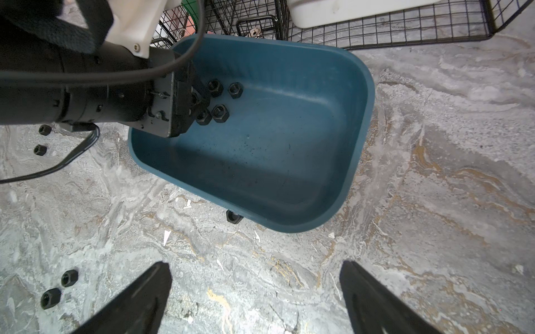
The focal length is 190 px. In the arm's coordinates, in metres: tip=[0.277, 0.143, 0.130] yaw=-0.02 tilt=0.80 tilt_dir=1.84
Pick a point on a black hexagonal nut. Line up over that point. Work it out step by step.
Black hexagonal nut: pixel (51, 297)
Going straight down, the gripper lands at: (290, 247)
Offset right in the image ≈ -0.340 m
Offset up in the image ≈ -0.072 m
Image right, in the arm's axes = (cos(yaw), sin(yaw)) = (cos(-0.02), sin(-0.02)) = (1.000, -0.020)
Image up, in the arm's axes = (-sin(yaw), cos(yaw)) = (0.020, 1.000)
Move = offset right · image right + offset up · image up = -0.340 · (1.000, -0.020) + (-0.072) · (0.020, 1.000) = (-0.341, -0.065) m
Target = tip + move = (0.277, 0.143) + (-0.341, -0.065) = (-0.064, 0.078) m
Length of the move = √((-0.341)² + (-0.065)²) = 0.347 m
Lined up before the move (within 0.02 m)? 0.347 ≥ 0.02, so no
